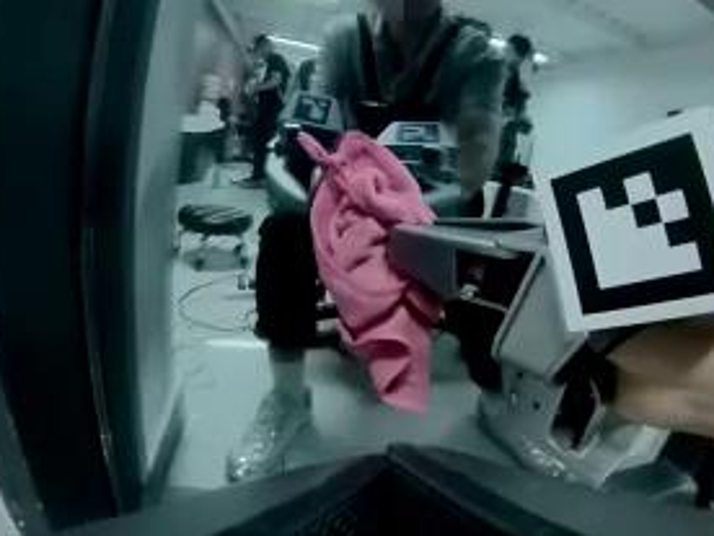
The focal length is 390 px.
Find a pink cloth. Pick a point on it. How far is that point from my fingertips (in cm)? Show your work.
Where the fingertips would meet: at (409, 444), depth ~ 11.0 cm
Pink cloth: at (368, 192), depth ~ 24.3 cm
Ahead = object depth - fingertip depth = 24.3 - 11.0 = 13.3 cm
Right of the fingertips ~ -1.7 cm
Down from the fingertips ~ -9.9 cm
Total distance = sqrt(ahead**2 + right**2 + down**2) = sqrt(13.3**2 + (-1.7)**2 + (-9.9)**2) = 16.7 cm
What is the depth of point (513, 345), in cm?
16.9
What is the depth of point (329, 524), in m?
0.075
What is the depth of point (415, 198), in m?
0.258
